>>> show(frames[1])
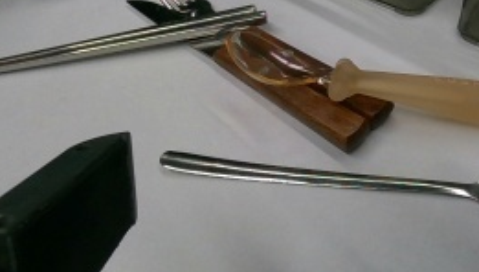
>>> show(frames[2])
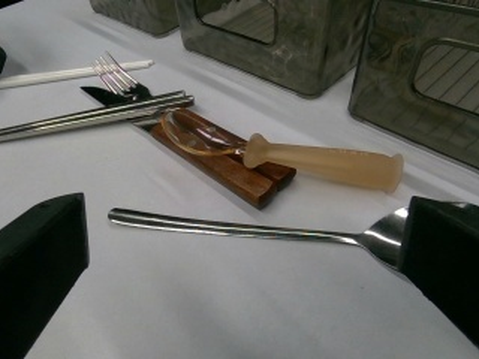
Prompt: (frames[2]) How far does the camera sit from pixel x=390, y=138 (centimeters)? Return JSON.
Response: {"answer_cm": 20.5}

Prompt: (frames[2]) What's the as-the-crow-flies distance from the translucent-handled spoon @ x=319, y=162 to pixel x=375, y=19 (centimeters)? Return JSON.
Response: {"answer_cm": 7.9}

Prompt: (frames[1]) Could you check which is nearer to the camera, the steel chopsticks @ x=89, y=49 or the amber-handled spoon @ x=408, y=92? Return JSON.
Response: {"answer": "amber-handled spoon"}

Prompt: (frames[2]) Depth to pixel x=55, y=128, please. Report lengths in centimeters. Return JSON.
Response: {"answer_cm": 23.1}

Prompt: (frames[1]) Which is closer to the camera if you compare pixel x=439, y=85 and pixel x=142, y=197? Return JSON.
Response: {"answer": "pixel x=439, y=85"}

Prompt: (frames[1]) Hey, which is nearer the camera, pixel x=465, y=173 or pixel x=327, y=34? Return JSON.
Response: {"answer": "pixel x=465, y=173"}

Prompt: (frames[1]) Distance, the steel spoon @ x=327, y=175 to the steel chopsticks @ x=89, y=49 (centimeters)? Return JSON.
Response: {"answer_cm": 16.9}

